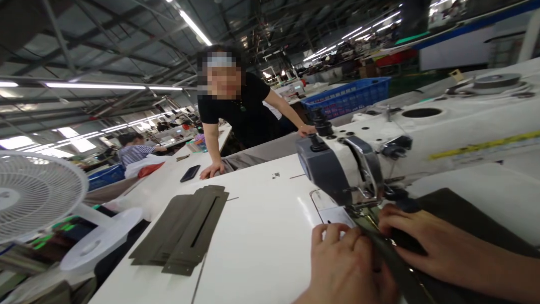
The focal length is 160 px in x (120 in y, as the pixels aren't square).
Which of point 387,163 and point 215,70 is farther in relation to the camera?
point 215,70

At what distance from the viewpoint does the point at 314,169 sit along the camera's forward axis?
0.598ft

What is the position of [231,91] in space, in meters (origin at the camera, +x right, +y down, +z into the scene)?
(-0.167, -0.351, 0.646)

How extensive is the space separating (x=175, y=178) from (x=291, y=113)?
2.800 ft

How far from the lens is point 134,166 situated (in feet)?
4.723

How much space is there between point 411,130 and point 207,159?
1049 mm

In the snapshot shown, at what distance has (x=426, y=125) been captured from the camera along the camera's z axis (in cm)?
16.0

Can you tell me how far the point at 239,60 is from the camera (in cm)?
62.6

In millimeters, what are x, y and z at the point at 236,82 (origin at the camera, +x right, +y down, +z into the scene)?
(-145, -401, 641)

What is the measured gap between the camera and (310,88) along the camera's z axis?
10.038 ft

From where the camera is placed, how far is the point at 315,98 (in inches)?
65.61

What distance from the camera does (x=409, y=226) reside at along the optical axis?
0.220 meters

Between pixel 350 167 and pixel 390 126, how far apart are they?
0.073 metres

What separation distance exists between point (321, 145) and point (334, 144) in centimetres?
1.4

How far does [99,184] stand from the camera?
2146 millimetres

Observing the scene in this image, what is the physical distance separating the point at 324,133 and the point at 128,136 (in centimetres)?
245.3

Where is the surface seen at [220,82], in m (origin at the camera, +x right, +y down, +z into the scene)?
(-0.211, -0.389, 0.618)

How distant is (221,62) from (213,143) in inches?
19.60

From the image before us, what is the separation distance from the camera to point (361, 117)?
0.748 ft
